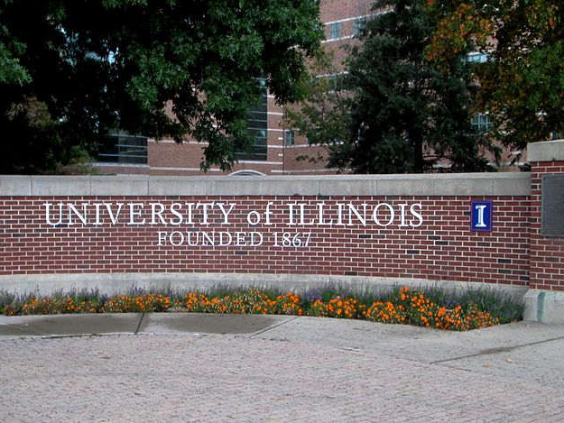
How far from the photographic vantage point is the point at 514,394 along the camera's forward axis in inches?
266

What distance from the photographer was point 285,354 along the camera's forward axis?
8344 mm

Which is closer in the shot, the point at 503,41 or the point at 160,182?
the point at 160,182

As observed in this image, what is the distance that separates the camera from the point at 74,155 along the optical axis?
2870 centimetres

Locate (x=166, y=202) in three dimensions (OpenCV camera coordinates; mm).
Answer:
(-1751, -137, 12089)

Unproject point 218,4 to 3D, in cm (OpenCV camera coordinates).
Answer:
(-112, -366, 1416)

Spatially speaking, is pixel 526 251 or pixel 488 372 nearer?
pixel 488 372

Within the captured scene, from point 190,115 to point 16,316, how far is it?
847cm

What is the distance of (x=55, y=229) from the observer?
1189 cm

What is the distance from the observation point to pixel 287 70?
17.0 meters

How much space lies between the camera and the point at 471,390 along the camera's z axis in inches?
270

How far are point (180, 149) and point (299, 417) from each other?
51.4m

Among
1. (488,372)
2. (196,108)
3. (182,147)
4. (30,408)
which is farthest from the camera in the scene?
(182,147)

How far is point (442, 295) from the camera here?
10897mm

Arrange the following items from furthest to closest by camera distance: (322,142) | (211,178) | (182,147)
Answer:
1. (182,147)
2. (322,142)
3. (211,178)

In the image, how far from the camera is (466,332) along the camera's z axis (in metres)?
9.62

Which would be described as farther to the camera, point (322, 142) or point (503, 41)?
point (322, 142)

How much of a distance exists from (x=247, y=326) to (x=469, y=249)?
3349 mm

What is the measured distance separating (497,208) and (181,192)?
180 inches

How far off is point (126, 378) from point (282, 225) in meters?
5.19

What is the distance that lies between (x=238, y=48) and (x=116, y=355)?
302 inches

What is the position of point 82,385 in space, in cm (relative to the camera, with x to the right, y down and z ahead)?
(-172, 151, 687)

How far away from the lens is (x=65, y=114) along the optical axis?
20.0 meters
